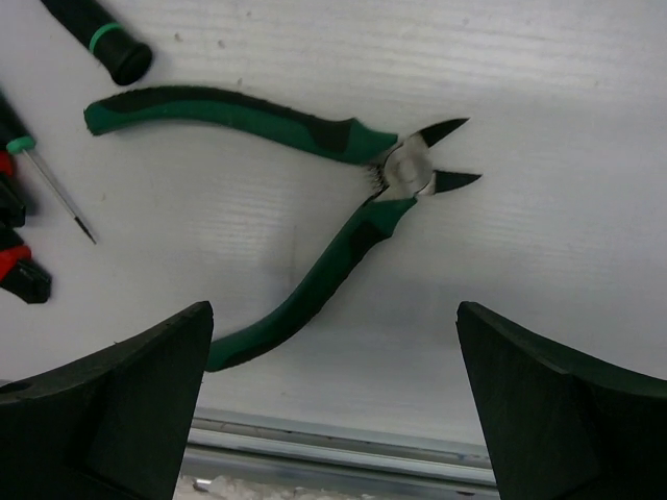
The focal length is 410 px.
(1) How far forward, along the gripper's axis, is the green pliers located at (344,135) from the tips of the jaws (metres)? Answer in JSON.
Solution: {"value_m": 0.053}
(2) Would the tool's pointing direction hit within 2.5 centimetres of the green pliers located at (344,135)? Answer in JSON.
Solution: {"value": false}
